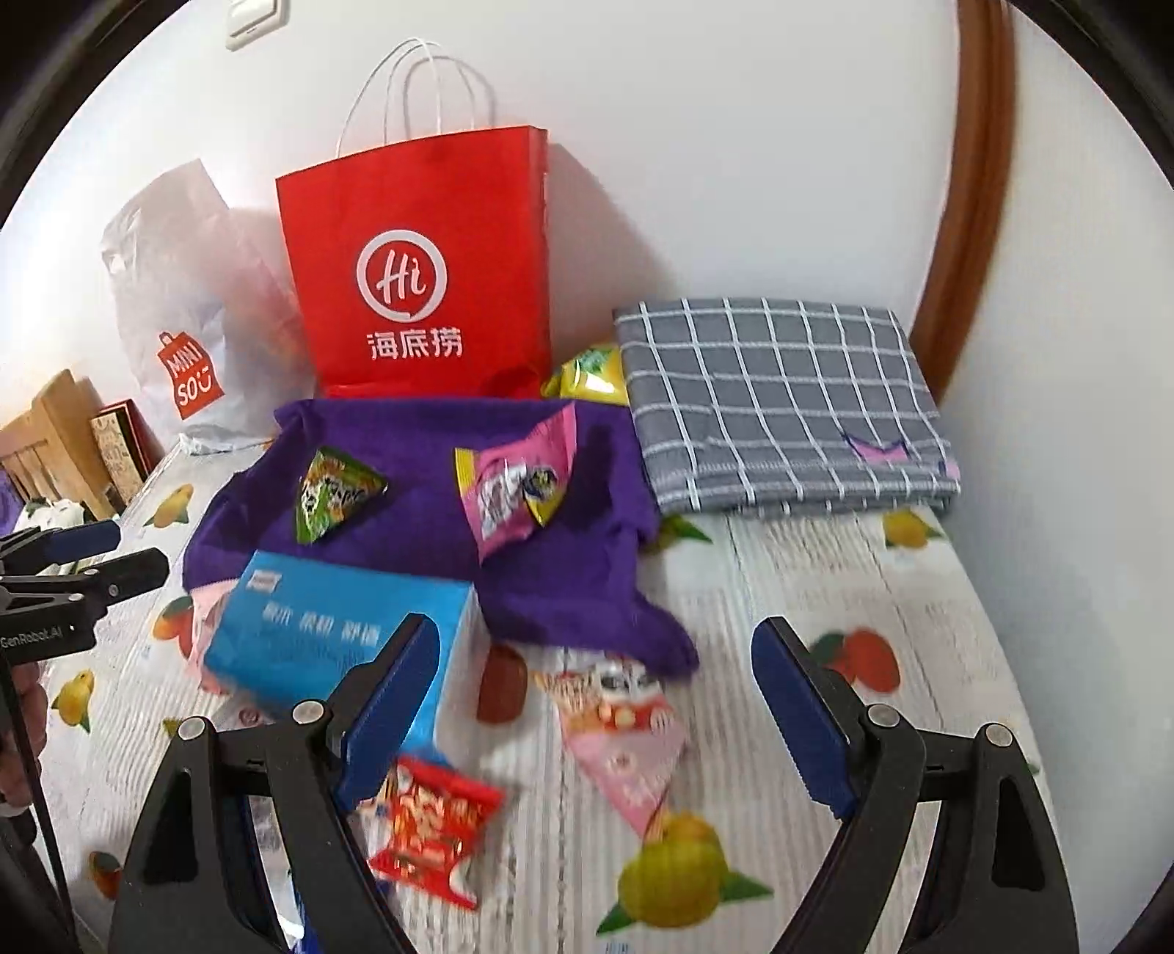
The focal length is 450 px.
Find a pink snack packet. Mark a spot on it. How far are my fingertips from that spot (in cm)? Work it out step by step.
Where the fingertips would meet: at (600, 624), depth ≈ 12.9 cm
Pink snack packet: at (511, 485), depth ≈ 28.4 cm
Forward = object depth - fingertip depth = 28.4 - 12.9 = 15.5 cm
Right of the fingertips ≈ -5.5 cm
Down from the fingertips ≈ -4.6 cm
Total distance = √(forward² + right² + down²) = √(15.5² + (-5.5)² + (-4.6)²) = 17.1 cm
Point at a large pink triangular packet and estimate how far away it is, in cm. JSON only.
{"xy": [625, 737], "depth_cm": 17.7}
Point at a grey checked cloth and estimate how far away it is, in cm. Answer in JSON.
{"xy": [764, 405], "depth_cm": 38.0}
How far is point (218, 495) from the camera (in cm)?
27.4
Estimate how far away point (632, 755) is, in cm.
17.2
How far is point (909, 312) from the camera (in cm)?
42.9
